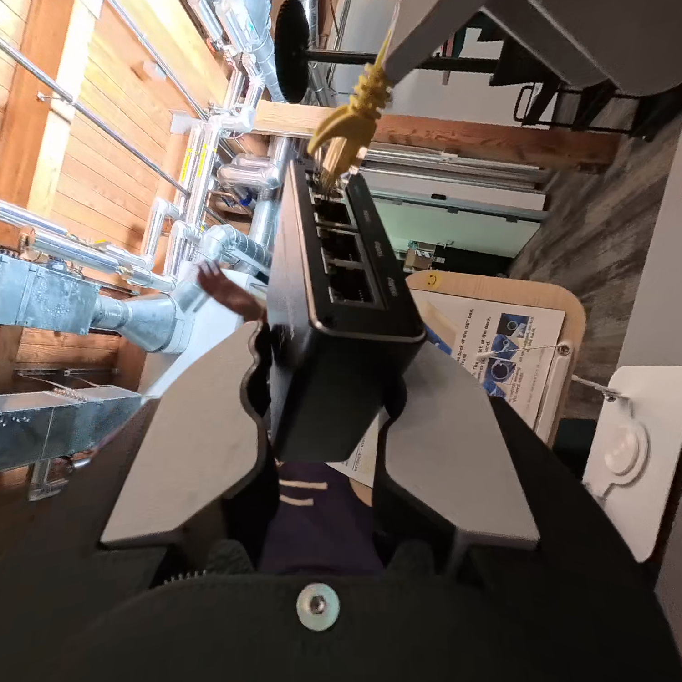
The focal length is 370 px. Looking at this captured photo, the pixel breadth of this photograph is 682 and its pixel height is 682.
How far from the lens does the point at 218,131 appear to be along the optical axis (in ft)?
9.400

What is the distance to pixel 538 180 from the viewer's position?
4464mm

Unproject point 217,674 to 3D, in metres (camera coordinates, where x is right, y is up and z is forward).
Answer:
(-0.015, -0.040, 0.042)

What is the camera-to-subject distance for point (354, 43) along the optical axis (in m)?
5.065

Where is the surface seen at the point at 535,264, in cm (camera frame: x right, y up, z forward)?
(198.8, 78.2, 389.0)

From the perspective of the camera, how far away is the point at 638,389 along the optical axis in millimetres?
490

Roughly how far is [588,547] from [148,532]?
0.074 meters

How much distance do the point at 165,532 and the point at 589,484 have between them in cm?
59.8

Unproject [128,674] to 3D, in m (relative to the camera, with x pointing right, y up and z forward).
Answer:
(-0.026, -0.040, 0.042)

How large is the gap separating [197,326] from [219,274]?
248.8 cm

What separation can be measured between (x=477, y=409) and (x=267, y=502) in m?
0.053

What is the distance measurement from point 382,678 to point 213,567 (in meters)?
0.028

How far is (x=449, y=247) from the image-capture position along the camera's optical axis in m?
5.095

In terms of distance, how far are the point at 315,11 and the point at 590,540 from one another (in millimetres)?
4923

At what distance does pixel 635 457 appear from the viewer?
1.470 ft

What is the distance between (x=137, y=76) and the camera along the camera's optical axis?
2.784 m

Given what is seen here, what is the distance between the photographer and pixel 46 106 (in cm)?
197.4

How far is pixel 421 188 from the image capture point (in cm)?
414.9
